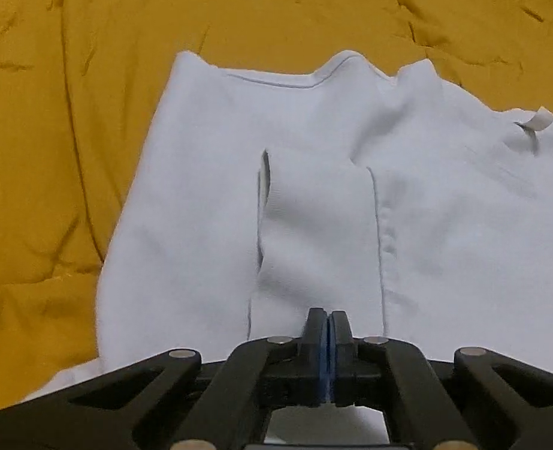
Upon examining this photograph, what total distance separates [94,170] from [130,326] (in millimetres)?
81

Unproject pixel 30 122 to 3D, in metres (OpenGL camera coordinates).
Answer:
(-0.124, 0.050, -0.196)

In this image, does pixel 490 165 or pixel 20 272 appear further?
pixel 490 165

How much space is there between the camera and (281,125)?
225mm

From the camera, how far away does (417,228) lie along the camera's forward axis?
7.68 inches

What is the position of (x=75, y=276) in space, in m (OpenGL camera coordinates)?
(-0.074, -0.019, -0.153)

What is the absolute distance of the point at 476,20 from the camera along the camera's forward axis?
0.467 metres

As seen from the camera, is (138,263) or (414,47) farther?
(414,47)

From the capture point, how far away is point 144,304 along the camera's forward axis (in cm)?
14.1

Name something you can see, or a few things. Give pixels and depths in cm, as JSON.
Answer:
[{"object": "sleeve", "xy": [318, 229], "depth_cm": 16.9}, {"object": "mustard bedspread", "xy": [24, 67], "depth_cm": 22.1}, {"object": "white shirt", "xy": [474, 223], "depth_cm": 21.1}]

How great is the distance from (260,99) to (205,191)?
0.077 metres

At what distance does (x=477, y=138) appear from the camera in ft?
0.877

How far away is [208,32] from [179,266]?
198 mm

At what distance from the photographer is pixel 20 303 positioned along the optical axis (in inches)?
5.47

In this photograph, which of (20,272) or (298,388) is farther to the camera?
(20,272)

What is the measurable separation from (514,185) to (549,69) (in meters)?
0.300

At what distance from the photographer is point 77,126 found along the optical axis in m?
0.198

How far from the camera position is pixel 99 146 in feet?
0.636
